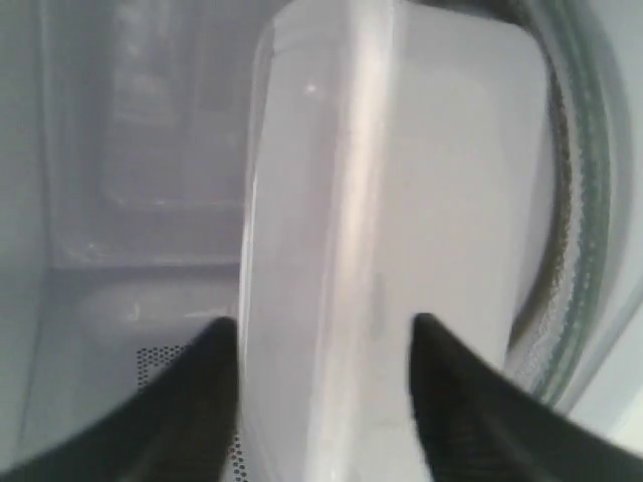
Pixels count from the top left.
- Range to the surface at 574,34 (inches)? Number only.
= 6.0
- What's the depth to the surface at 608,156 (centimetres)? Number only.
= 14.2
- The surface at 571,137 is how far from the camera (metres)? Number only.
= 0.150
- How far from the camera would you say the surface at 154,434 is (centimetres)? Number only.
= 7.2
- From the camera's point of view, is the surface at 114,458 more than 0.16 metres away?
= No
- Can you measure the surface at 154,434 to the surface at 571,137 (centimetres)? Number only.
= 13.8
